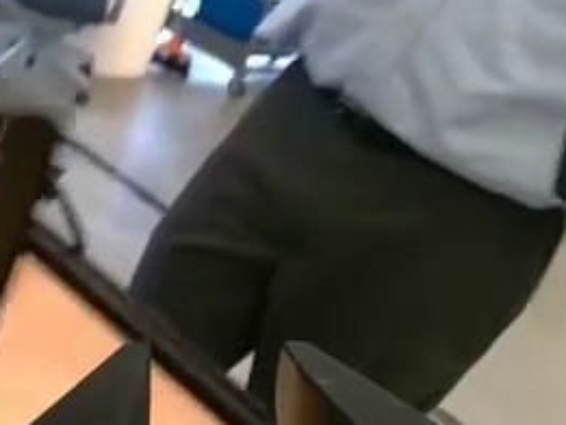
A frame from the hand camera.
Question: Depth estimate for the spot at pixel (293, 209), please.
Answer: Roughly 74 cm

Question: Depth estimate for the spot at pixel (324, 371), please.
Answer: Roughly 9 cm

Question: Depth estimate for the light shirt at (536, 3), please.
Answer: Roughly 60 cm

